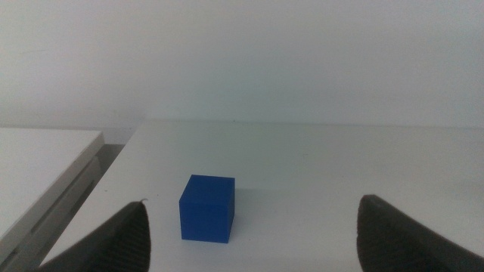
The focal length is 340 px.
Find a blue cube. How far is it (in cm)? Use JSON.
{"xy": [207, 199], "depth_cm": 34.6}
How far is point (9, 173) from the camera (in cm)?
48.4
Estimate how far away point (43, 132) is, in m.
0.602
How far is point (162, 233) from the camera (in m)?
0.377
